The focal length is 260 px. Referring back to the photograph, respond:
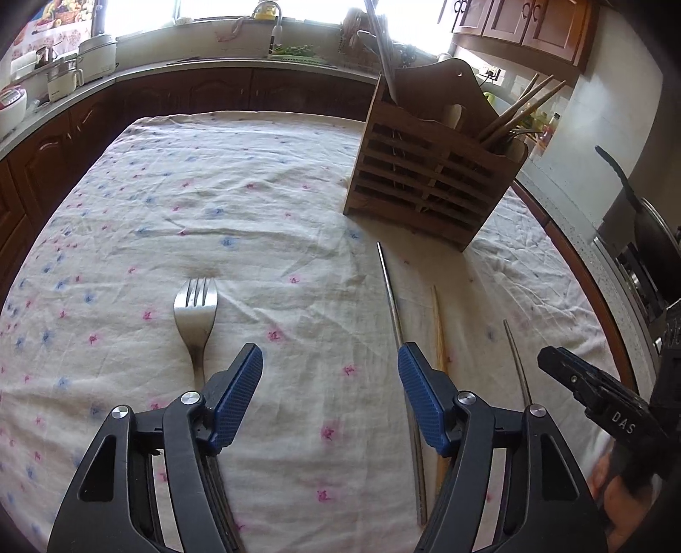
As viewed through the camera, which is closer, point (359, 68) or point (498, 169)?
point (498, 169)

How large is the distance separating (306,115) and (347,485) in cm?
48.7

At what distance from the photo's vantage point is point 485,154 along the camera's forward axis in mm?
177

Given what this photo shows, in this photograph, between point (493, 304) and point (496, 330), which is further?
point (493, 304)

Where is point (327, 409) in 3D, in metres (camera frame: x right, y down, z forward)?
(0.000, 0.073, 0.134)

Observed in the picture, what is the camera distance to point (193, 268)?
0.174 metres

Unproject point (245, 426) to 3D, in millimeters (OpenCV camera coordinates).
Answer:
(-43, 78, 119)

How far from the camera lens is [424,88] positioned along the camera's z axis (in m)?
0.191

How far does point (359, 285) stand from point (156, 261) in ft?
0.515

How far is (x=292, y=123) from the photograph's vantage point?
382 mm

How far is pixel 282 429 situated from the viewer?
4.81 inches

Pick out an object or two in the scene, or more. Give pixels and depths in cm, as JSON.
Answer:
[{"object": "long steel chopstick", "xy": [394, 306], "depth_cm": 18.9}, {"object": "steel fork", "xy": [196, 317], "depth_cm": 13.9}, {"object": "slatted wooden utensil caddy", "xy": [426, 170], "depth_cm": 20.4}, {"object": "white floral tablecloth", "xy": [213, 192], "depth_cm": 23.3}, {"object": "pale wooden chopstick", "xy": [439, 323], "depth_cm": 18.6}]

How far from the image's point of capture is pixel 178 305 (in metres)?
0.141

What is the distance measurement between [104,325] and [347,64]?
1613mm

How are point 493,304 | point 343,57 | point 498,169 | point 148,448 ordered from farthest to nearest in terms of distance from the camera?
point 343,57 > point 493,304 > point 498,169 > point 148,448

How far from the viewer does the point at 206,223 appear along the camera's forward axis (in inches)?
8.02

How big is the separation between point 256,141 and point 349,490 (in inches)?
15.37

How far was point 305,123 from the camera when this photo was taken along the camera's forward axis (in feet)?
1.268
